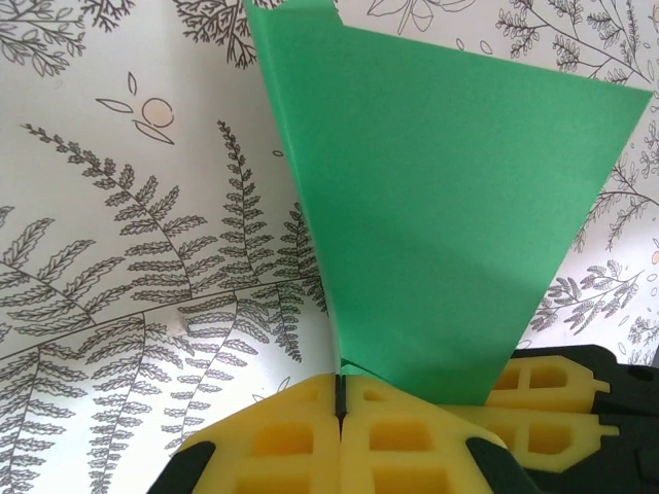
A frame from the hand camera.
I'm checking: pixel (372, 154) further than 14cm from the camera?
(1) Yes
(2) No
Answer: 2
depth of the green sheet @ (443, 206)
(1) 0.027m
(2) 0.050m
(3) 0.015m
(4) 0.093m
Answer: 4
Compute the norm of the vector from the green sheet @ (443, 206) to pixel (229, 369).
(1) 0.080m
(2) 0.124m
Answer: 1
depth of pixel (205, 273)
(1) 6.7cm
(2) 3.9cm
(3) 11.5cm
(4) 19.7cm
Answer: 3
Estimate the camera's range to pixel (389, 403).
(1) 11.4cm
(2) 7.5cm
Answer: 2
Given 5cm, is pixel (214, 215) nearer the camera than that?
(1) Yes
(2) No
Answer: 2
